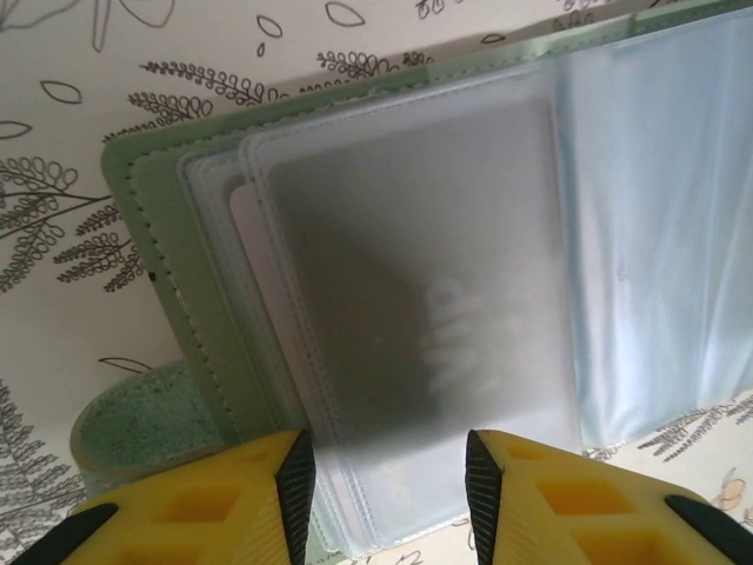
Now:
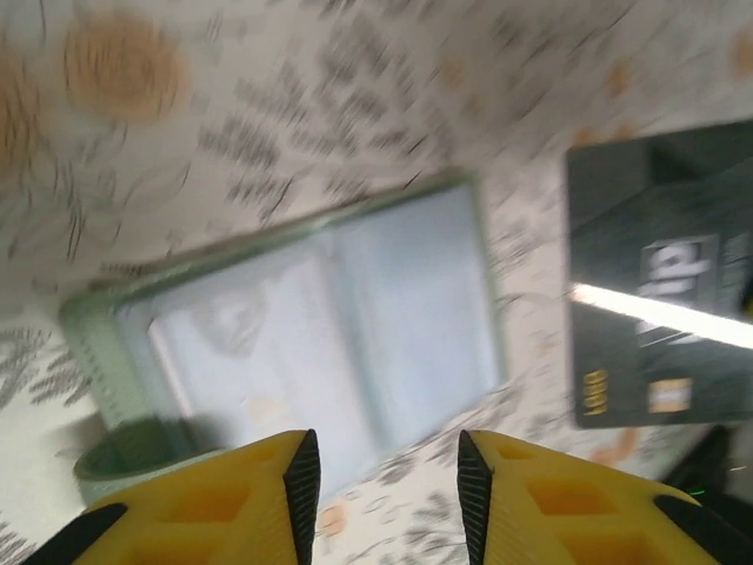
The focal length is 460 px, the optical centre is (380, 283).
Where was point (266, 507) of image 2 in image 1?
on the gripper
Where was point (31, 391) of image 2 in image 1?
[56, 262]
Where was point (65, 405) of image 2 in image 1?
[107, 289]
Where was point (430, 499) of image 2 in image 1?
hidden
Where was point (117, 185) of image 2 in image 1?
out of view
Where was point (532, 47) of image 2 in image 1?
out of view
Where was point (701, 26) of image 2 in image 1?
out of view
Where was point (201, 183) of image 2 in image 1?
out of view
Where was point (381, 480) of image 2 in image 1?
hidden
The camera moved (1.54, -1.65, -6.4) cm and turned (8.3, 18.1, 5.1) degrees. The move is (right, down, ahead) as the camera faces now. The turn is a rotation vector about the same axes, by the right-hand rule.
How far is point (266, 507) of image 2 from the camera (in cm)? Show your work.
In image 1: it moves with the camera, so can't triangulate
Estimated depth ≈ 6.2 cm
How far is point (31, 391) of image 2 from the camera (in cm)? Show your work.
In image 1: (56, 262)
Lens distortion: small
Corrected for the turn = (56, 262) rotated by (-8.3, -18.1, -5.1) degrees = (-239, 382)
Parallax in x = -239 − 31 = -270 px
Pixels from centre = -239 − 380 = -619 px
Depth = (focal length × move right − pixels from centre × move ahead) / parallax = (460 × 1.54 − (-619) × (-6.4)) / (-270) = (708.4 − 3961.6) / (-270) = -3253.2 / (-270) = 12.0 cm
